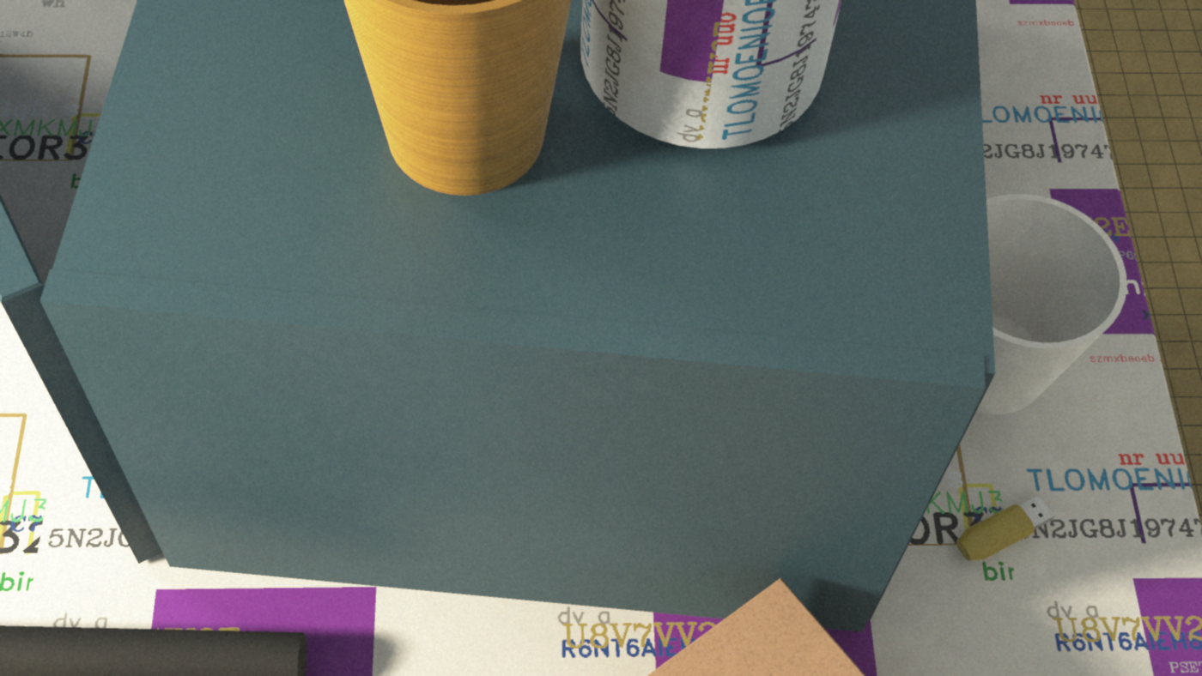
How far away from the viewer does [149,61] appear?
0.556 metres

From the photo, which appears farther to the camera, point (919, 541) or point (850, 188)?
point (919, 541)

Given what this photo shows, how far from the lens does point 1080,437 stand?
73.7cm

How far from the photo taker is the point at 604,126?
549 mm

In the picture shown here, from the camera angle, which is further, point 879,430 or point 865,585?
point 865,585

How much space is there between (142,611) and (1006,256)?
16.34 inches

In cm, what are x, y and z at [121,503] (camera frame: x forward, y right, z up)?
(63.7, -19.1, -6.6)

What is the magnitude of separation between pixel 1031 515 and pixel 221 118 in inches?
15.40

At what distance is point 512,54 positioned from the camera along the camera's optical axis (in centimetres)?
46.5

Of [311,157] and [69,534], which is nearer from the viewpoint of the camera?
[311,157]

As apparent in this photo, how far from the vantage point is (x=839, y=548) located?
24.12 inches

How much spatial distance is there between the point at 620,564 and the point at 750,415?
0.138 m

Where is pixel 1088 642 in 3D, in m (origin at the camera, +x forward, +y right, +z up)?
(0.685, 0.209, -0.131)

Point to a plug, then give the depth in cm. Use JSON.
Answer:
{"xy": [1004, 528], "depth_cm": 70.1}

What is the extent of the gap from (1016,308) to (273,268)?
38.9 centimetres

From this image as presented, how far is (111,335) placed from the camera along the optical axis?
519 millimetres

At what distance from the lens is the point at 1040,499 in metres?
0.712

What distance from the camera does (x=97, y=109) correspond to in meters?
0.813
